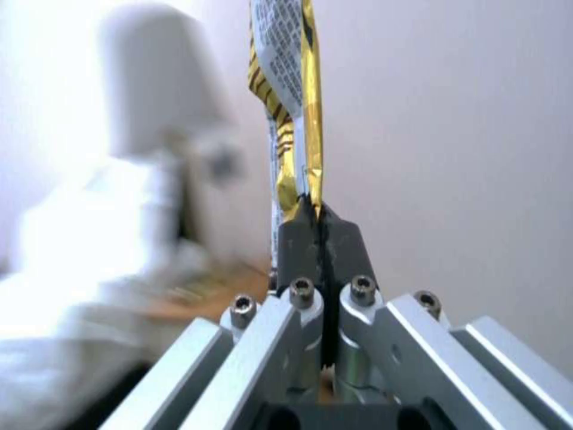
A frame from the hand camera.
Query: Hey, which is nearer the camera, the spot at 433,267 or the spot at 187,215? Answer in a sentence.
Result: Comparing the spot at 433,267 with the spot at 187,215, the nearer to the camera is the spot at 433,267.
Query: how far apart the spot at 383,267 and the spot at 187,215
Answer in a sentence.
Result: The straight-line distance between the spot at 383,267 and the spot at 187,215 is 803 mm.
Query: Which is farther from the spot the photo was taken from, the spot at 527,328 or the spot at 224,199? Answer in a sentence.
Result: Of the two, the spot at 527,328 and the spot at 224,199, the farther is the spot at 224,199.
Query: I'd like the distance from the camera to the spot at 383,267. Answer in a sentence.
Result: The spot at 383,267 has a depth from the camera of 865 mm.
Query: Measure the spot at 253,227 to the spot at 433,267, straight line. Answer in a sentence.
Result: Measured point to point, the spot at 253,227 and the spot at 433,267 are 634 mm apart.
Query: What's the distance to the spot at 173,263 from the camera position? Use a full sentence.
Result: The distance between the camera and the spot at 173,263 comes out to 1116 mm.
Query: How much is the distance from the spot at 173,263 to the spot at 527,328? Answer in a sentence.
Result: distance from the spot at 173,263 to the spot at 527,328 is roughly 1100 mm
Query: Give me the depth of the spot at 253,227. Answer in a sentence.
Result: The z-distance from the camera to the spot at 253,227 is 1131 mm.
